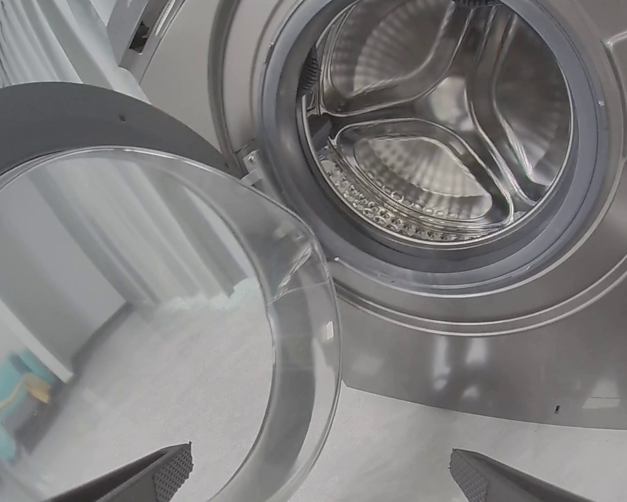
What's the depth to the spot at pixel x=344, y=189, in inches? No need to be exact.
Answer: 23in
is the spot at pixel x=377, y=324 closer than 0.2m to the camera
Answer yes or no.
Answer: no
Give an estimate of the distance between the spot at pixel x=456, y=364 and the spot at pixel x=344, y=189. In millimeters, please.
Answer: 401mm
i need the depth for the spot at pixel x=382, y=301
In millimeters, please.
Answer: 368mm
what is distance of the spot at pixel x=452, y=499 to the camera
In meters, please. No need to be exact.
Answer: 0.30m
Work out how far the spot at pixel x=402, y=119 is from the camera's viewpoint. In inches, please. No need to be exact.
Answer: 19in
